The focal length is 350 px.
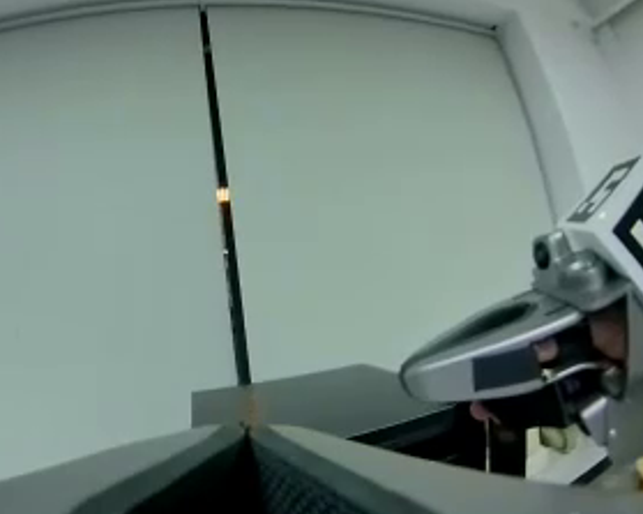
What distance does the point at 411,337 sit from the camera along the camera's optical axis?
147.9 cm

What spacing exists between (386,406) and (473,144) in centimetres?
165.2

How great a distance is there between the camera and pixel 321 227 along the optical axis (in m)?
1.396

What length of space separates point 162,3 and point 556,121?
2.147 metres

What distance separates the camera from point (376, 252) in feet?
4.812

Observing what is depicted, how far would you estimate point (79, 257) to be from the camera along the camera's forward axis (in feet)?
3.485

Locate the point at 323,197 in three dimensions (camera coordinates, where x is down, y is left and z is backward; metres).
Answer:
(-0.243, -0.013, -1.417)

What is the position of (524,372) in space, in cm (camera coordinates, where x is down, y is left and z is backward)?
(5.6, -10.1, -16.3)

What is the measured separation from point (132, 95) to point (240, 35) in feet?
1.886

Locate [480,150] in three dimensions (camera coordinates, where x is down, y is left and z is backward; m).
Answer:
(-0.542, -0.839, -1.768)

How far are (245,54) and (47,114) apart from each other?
0.894m

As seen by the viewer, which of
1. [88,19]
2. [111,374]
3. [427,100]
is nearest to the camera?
[111,374]

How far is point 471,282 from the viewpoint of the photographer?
5.337 ft

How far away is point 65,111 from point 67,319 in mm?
840

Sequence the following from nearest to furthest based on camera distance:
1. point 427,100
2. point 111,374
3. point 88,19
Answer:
point 111,374 < point 88,19 < point 427,100

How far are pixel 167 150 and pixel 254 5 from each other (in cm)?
88.9

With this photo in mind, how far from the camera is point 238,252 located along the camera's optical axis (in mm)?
1268

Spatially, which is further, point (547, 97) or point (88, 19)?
point (547, 97)

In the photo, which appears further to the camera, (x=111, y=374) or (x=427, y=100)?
(x=427, y=100)

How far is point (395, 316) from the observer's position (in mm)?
1462

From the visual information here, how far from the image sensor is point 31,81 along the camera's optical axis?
3.447ft

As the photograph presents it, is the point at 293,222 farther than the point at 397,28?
No

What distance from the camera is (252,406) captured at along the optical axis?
540mm
